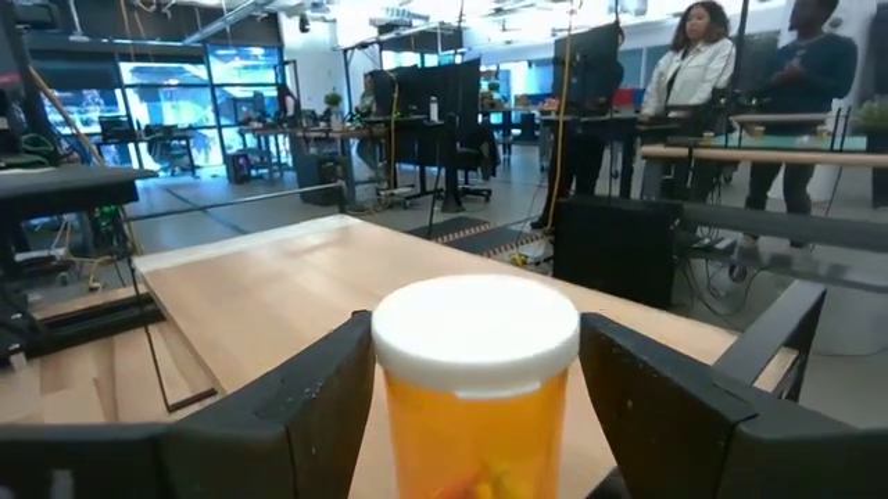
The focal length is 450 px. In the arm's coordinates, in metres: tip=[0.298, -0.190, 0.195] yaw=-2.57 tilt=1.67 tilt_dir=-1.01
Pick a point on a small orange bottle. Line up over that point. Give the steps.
Small orange bottle: at (476, 333)
Spot straight below the gripper: (484, 327)
Gap right in the image ~ -0.003 m
Gap up in the image ~ -0.018 m
Image right, in the arm's axes = (cos(yaw), sin(yaw)) = (cos(-2.57), sin(-2.57)) = (-0.841, -0.541)
Image up, in the arm's axes = (-sin(yaw), cos(yaw)) = (0.541, -0.841)
Move = gap right * image right + gap up * image up = -0.003 * (-0.841, -0.541) + (-0.018) * (0.541, -0.841) = (-0.007, 0.017) m
Target = tip + move = (0.298, -0.190) + (-0.007, 0.017) = (0.291, -0.173) m
Length of the move = sqrt((-0.007)**2 + 0.017**2) = 0.018 m
Lined up to begin with (within 0.02 m)? 0.018 < 0.02, so yes
